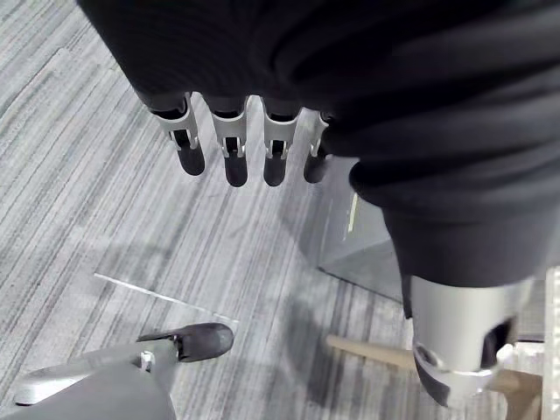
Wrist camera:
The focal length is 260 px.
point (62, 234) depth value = 52.1 cm
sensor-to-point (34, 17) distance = 63.1 cm
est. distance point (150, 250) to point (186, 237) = 7.6 cm
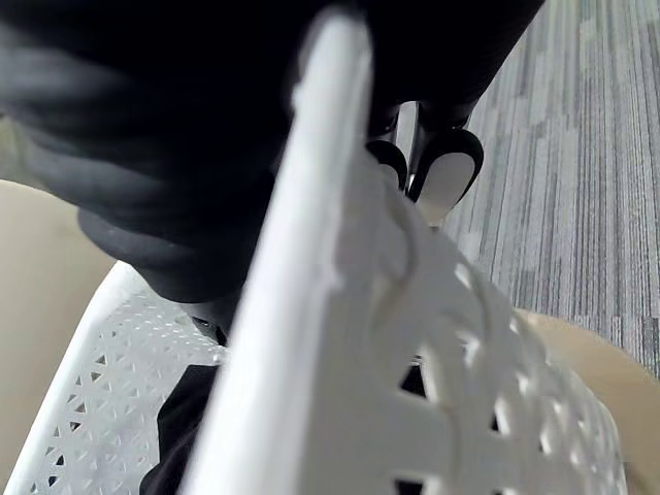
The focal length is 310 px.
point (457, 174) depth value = 11.3 cm
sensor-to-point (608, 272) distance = 59.6 cm
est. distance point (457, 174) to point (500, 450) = 8.6 cm
